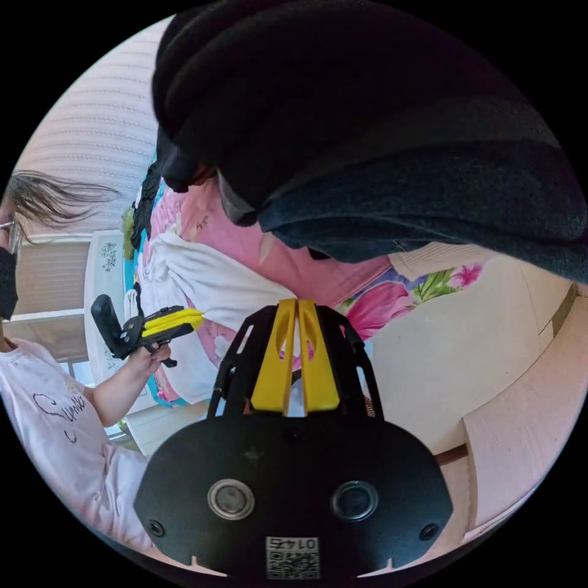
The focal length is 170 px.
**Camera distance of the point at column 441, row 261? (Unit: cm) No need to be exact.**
about 13 cm

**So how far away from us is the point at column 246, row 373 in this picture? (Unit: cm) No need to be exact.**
about 7 cm

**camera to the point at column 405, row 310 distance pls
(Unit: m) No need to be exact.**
about 0.23 m

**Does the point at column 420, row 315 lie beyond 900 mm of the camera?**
no

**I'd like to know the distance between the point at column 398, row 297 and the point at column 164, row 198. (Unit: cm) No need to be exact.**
about 78 cm

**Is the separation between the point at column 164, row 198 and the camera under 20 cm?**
no

